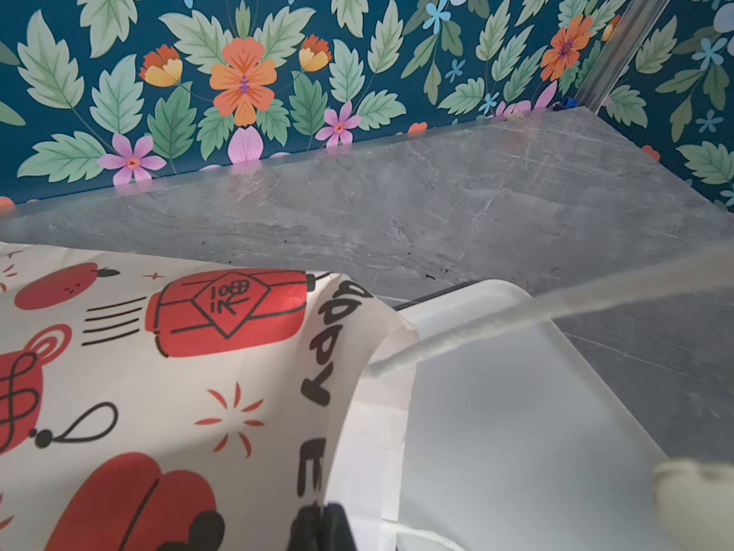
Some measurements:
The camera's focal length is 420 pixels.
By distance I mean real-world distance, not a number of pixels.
- Length of the straight line joining pixel x=70, y=136 and pixel x=302, y=182?
- 22.6 cm
- what depth is pixel x=70, y=136 at
- 37.0 cm
- Report the point-to-point distance between pixel x=451, y=123 and pixel x=218, y=142.
- 34.8 cm
